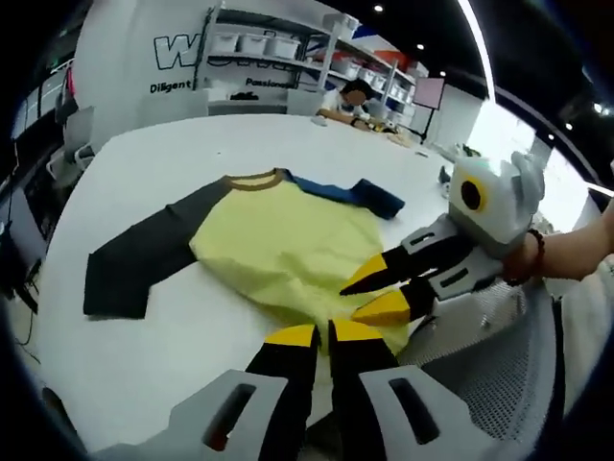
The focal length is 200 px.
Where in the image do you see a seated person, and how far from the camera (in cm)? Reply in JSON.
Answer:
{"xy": [354, 95], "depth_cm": 138.1}

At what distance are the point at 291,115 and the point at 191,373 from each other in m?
1.303

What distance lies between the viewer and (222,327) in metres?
0.185

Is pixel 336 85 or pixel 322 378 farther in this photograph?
pixel 336 85

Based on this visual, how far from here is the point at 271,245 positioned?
11.24 inches

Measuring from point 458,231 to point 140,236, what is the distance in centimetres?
40.6

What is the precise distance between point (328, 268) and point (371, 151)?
733 mm

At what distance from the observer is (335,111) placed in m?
1.334

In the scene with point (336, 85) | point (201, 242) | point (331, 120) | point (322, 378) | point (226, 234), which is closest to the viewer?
point (322, 378)

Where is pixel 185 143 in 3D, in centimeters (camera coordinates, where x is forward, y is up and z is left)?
(52.8, 28.2, 41.0)

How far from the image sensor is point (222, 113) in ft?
6.796

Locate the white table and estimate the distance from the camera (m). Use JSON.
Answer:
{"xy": [173, 155], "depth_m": 0.454}

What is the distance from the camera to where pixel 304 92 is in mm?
1660

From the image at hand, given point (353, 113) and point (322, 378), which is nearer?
point (322, 378)

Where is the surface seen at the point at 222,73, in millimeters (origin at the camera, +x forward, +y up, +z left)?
(1832, 1990, 1136)

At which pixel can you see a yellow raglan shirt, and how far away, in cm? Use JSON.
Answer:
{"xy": [288, 245], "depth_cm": 29.2}

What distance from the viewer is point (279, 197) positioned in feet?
1.263

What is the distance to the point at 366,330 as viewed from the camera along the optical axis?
0.293 feet

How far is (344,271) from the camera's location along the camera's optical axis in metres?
0.271

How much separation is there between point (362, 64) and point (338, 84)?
70.7cm
